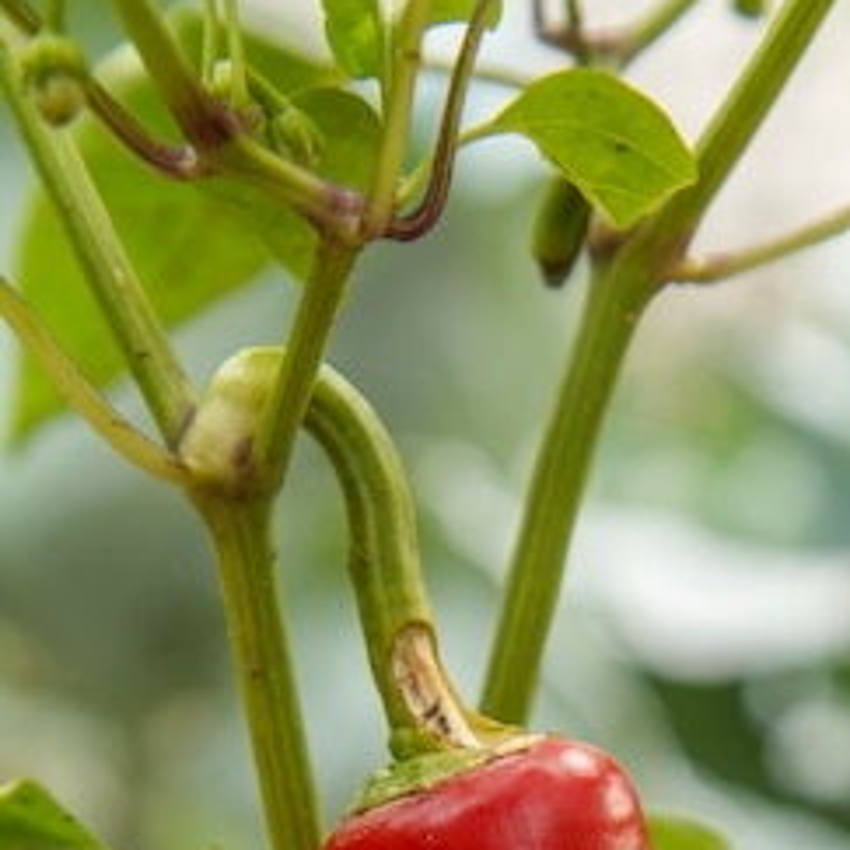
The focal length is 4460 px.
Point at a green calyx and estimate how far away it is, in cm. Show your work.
Location: (435, 771)
Edges: (351, 802), (536, 736)
Size in pixels = √((536 - 351)² + (802 - 736)²) = 196 px
Physical size ≈ 1.6 cm
Depth = focal length · physical size / size in pixels = 4460 · 1.6 / 196 = 36.4 cm
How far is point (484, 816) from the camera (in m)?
0.360
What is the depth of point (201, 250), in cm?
43.3
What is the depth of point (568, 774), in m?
0.363
